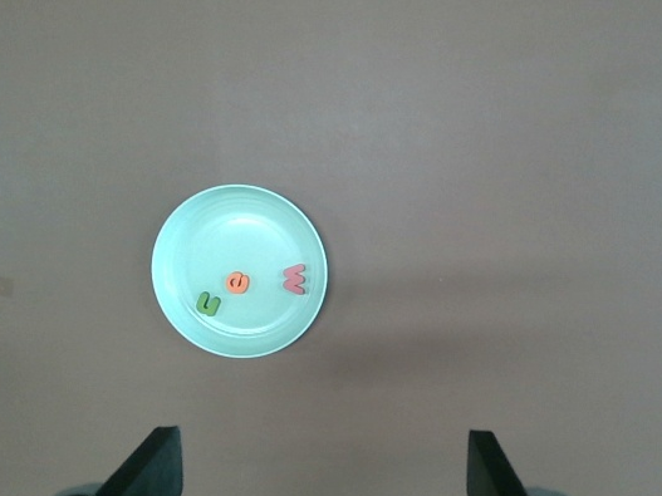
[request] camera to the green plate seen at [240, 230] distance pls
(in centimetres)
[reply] 57.2 cm
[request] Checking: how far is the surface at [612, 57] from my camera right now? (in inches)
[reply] 20.5 in
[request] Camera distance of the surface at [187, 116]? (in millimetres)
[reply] 566 mm
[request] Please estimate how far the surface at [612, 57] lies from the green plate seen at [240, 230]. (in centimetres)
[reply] 46.0 cm
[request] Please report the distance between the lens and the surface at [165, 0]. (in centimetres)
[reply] 55.4 cm
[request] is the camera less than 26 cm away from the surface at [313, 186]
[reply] No
